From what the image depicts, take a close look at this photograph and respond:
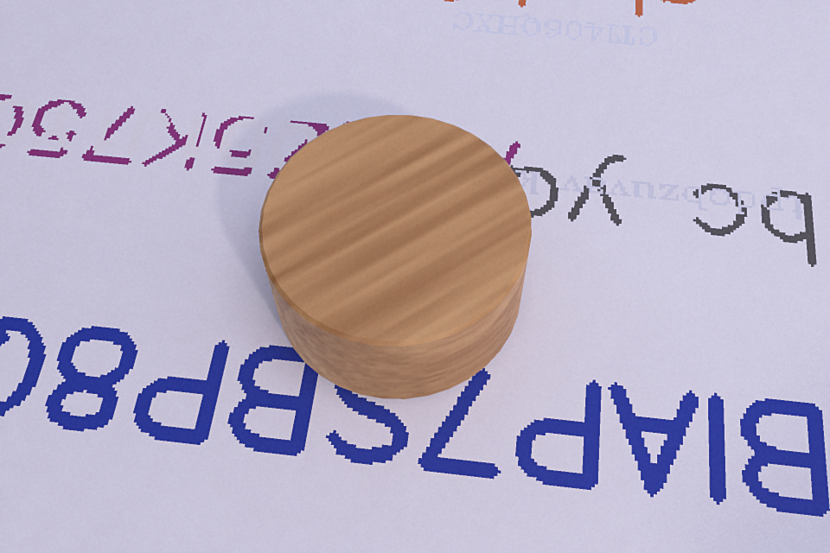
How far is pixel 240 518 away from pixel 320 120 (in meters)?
0.100

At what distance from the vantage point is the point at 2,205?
240 millimetres

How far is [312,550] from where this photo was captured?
0.199 meters

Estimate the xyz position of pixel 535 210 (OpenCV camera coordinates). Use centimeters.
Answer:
(2.8, -1.6, 23.7)

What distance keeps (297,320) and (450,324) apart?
31 millimetres

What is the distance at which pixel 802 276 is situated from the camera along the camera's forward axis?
22.8 centimetres

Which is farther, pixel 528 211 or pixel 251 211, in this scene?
pixel 251 211

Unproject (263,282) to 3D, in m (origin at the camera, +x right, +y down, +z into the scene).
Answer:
(-0.034, 0.001, 0.229)

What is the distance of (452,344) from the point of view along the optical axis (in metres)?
0.195

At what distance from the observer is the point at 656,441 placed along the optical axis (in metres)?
0.209

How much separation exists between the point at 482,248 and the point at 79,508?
0.097 metres

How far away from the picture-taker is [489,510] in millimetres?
203

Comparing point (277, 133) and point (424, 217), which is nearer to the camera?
point (424, 217)

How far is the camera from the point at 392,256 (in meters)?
0.199

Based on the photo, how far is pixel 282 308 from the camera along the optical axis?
0.666ft

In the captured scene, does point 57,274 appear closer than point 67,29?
Yes

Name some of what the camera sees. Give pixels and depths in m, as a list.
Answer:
- cylinder [396, 254]: 0.200 m

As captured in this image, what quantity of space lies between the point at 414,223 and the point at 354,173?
0.018 meters
